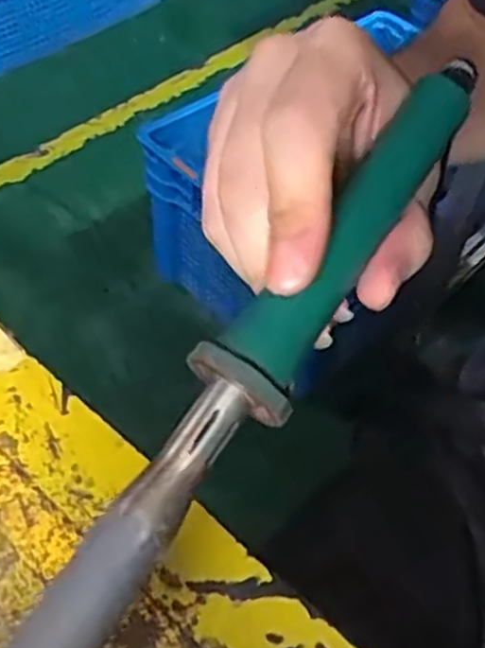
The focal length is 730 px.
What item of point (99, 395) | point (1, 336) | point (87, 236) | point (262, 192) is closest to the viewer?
point (262, 192)

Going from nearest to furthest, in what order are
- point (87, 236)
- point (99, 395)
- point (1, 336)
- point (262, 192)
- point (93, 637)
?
point (93, 637) < point (262, 192) < point (1, 336) < point (99, 395) < point (87, 236)

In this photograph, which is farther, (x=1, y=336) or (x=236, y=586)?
(x=1, y=336)

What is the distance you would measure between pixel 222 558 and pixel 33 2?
1510 mm

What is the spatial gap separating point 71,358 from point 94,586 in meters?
0.957

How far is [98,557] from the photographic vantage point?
0.192 metres

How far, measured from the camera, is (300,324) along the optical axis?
214 mm

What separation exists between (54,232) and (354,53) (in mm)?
1189

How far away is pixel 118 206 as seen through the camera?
1382mm

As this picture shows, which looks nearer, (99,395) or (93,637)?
(93,637)

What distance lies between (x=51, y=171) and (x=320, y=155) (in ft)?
4.278

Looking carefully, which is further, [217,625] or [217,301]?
[217,301]

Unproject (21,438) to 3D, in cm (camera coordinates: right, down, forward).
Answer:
(-8.0, 4.1, 27.0)

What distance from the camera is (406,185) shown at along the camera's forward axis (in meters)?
0.228

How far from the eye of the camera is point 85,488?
0.261m

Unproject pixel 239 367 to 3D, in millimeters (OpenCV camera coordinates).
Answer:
(-1, 12, 202)

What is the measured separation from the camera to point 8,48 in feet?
5.071

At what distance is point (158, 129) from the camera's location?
3.432ft

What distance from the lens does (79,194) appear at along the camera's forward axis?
140.1 centimetres

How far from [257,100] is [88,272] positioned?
1.133m

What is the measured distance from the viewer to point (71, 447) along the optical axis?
0.269m

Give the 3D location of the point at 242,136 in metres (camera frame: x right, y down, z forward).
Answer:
(0.000, -0.060, 0.232)

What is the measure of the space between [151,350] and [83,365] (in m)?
0.105
